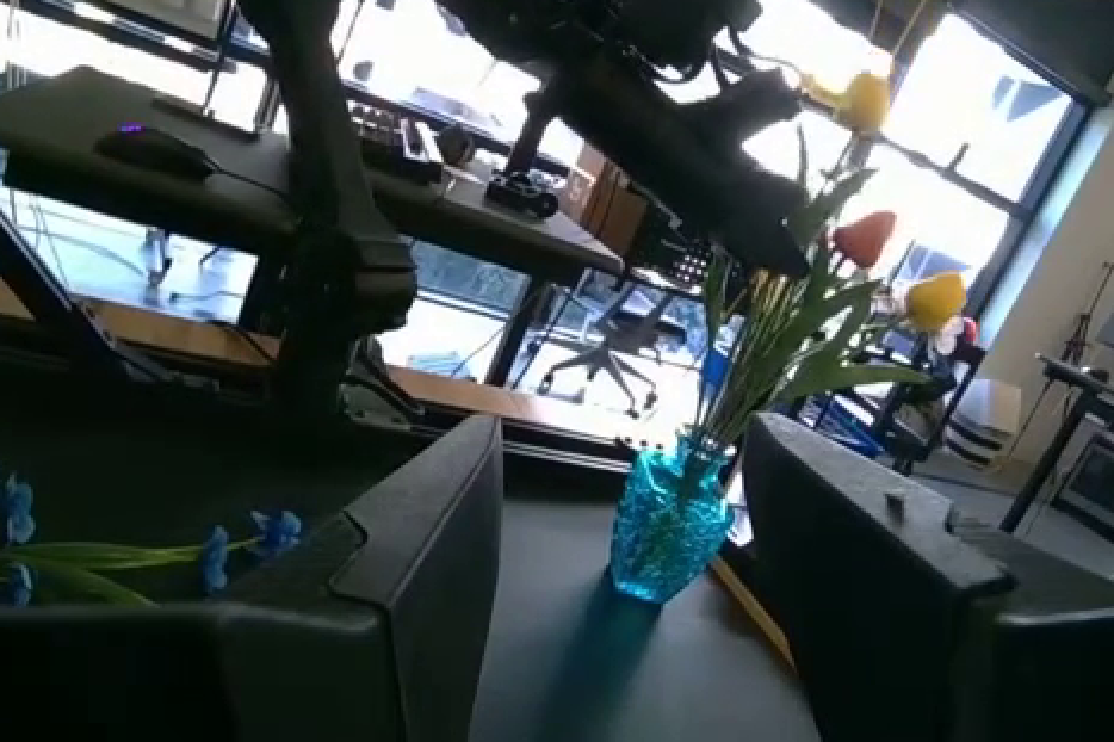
How wide does the hand have to open to take the blue vase?
Answer: It's about 76 millimetres across.
Looking at this photo, what's the depth of the blue vase?
Answer: It's roughly 546 millimetres from the lens.
